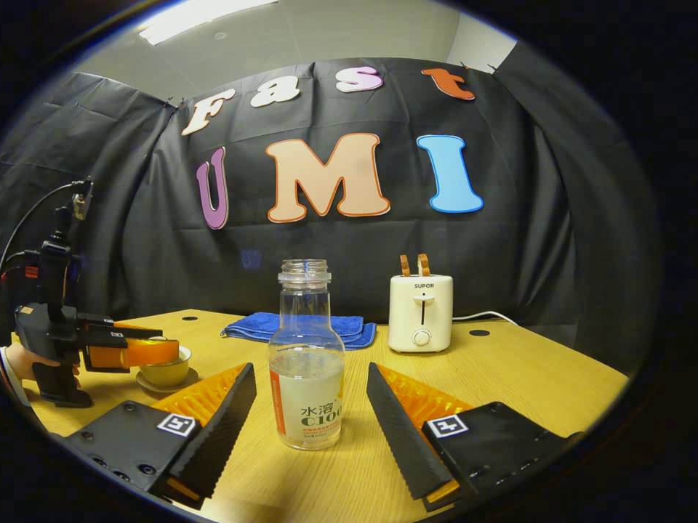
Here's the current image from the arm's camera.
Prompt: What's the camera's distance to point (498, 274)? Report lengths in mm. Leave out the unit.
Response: 570

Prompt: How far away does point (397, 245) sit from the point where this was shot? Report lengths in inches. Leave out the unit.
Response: 24.8

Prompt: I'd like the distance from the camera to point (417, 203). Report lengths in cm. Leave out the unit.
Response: 61.8

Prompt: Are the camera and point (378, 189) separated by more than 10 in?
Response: Yep.

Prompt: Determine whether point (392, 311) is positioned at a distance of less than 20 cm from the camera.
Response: Nope.

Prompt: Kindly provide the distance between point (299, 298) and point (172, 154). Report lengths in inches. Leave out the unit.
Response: 48.3

